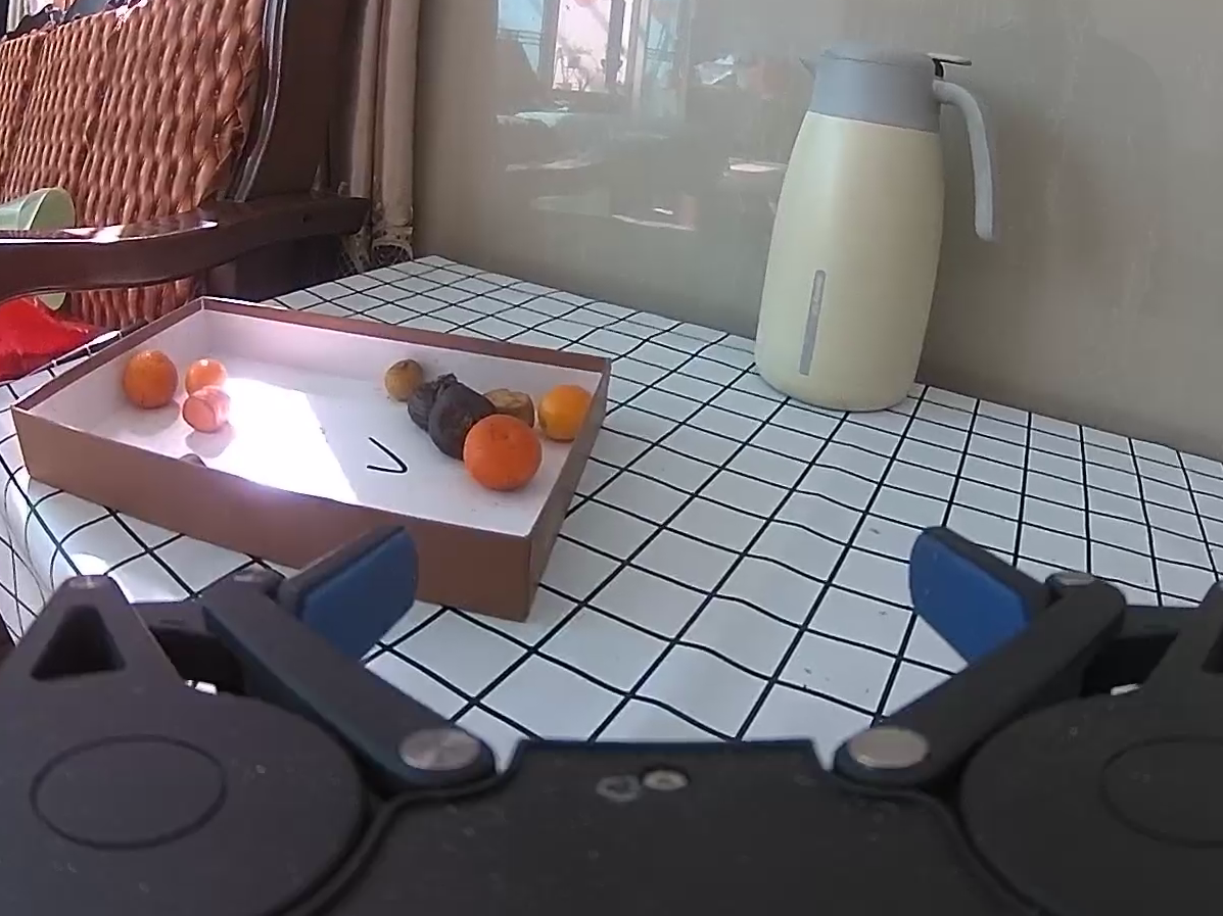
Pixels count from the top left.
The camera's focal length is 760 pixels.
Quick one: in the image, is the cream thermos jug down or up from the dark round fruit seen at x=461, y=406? up
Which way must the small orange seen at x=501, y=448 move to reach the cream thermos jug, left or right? right
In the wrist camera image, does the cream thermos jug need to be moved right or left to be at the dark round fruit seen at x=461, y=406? left
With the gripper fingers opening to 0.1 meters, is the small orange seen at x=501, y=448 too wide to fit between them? No.
